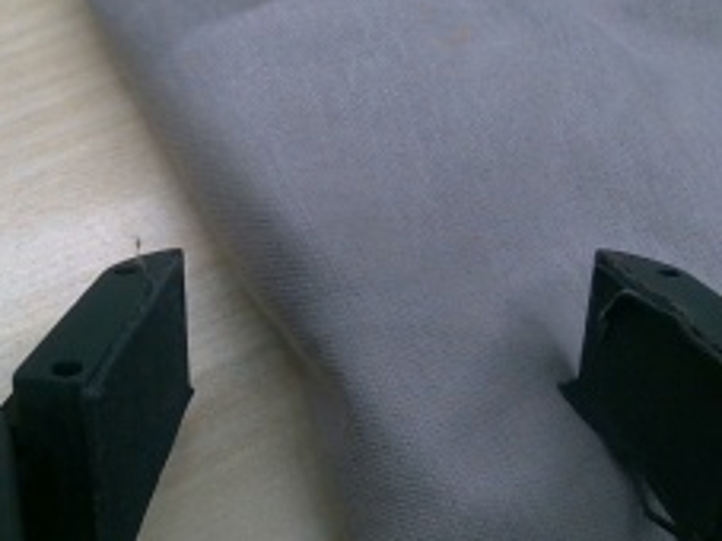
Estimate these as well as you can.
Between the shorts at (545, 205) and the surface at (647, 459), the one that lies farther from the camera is the shorts at (545, 205).
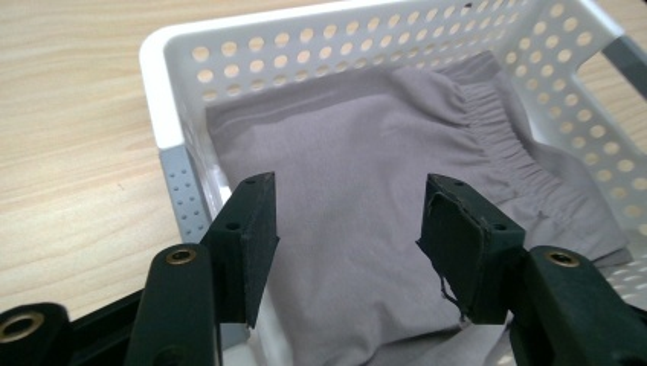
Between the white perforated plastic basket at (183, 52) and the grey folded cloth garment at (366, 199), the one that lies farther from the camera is the grey folded cloth garment.
